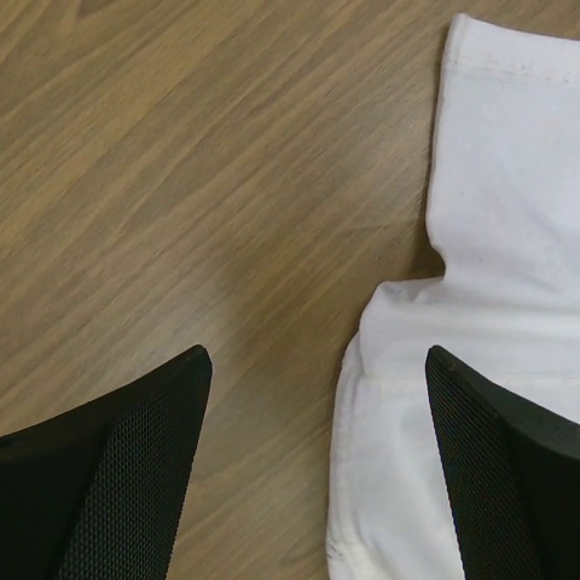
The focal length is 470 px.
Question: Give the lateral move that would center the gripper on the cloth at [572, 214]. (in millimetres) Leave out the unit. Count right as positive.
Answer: 115

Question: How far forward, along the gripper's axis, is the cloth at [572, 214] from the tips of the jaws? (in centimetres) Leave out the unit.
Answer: 8.5

